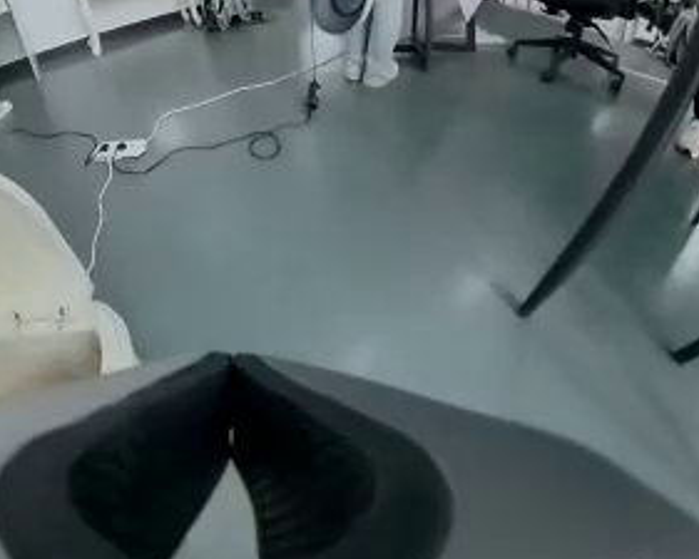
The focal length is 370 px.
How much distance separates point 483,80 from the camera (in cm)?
173.4

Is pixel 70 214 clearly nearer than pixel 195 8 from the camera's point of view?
Yes

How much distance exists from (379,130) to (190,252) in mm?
873

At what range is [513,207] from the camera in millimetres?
1152

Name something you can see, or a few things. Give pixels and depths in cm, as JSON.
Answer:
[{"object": "bin", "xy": [33, 356], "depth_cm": 37.7}]

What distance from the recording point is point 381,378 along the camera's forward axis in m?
0.807

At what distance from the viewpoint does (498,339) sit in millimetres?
876

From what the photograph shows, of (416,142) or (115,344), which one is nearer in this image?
(115,344)

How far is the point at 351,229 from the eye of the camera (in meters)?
1.064

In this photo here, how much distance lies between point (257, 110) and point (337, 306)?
105.5 centimetres

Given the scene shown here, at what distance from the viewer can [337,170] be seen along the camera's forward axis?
123.8cm

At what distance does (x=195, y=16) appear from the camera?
2.587 metres

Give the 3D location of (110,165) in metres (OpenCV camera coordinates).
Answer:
(-0.910, -0.410, 1.201)

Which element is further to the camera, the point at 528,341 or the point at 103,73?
the point at 103,73

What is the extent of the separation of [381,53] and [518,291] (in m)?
1.274

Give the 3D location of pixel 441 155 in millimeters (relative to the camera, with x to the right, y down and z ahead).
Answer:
(338, -420, 1311)

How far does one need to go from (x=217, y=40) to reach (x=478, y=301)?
249.3 centimetres

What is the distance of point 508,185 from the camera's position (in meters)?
1.217
